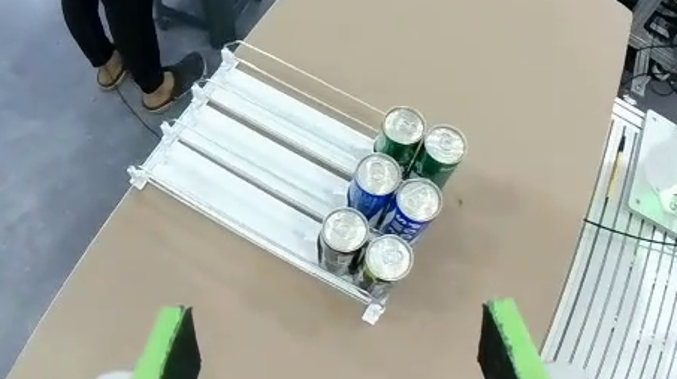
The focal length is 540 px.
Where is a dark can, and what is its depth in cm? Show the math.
Position in the image: (419, 200)
Endpoints: (393, 201), (434, 217)
Apparent size = sqrt((434 - 393)**2 + (217 - 201)**2) = 44 px
True size ~ 5.0 cm
Depth = focal length * true size / apparent size = 540 * 5.0 / 44 = 61.4 cm
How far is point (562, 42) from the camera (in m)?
0.91
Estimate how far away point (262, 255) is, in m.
0.69
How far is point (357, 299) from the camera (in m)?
0.67
